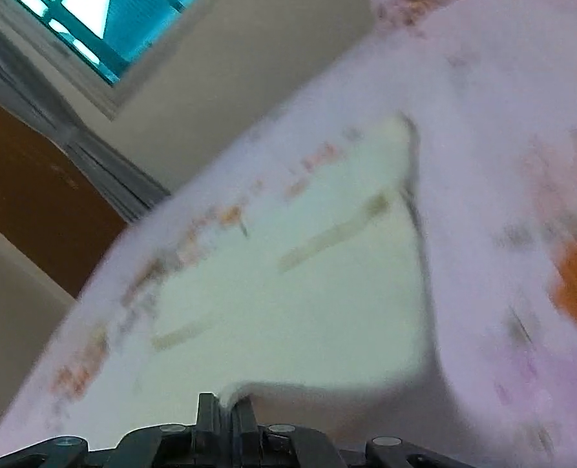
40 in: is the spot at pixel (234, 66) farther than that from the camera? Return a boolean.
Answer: true
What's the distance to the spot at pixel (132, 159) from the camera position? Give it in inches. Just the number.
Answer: 89.6
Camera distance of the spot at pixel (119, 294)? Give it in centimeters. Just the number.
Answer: 113.4
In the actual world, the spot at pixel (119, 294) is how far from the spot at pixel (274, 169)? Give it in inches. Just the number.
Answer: 21.4
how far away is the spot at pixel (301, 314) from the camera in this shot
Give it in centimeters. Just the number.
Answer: 43.1
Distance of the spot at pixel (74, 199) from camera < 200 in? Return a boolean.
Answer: true
